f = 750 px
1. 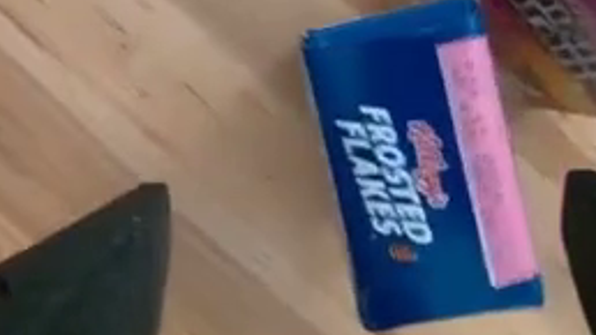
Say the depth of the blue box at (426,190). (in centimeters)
The blue box at (426,190) is at a depth of 16.2 centimeters.

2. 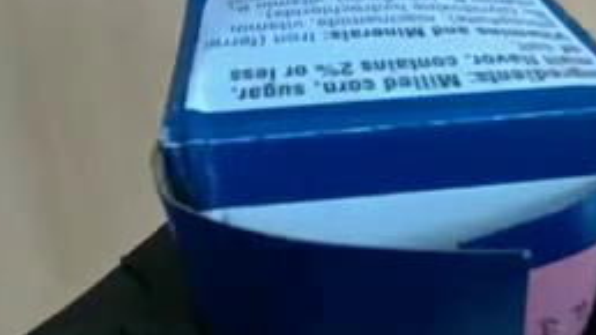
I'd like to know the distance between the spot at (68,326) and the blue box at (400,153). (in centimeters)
The estimated distance from the blue box at (400,153) to the spot at (68,326) is 3.2 centimeters.

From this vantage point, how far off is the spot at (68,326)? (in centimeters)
The camera sees the spot at (68,326) at a depth of 6.5 centimeters.

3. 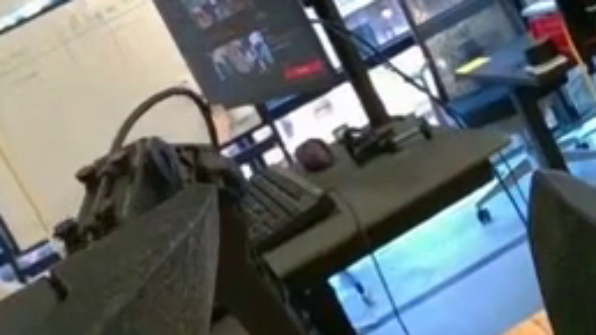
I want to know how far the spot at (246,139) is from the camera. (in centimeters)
Measured from the camera, the spot at (246,139) is 276.1 centimeters away.

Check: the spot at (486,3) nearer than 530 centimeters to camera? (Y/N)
Y

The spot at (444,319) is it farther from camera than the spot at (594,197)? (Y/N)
Y

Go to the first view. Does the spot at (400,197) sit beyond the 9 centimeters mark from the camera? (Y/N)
Y

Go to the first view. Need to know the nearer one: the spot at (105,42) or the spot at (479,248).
Of the spot at (105,42) and the spot at (479,248), the shallower in depth is the spot at (479,248).

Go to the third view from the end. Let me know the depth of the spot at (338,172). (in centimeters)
The camera's distance to the spot at (338,172) comes out to 16.5 centimeters.

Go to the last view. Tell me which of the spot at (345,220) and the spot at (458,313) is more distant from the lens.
Depth comparison of the spot at (345,220) and the spot at (458,313): the farther is the spot at (458,313).

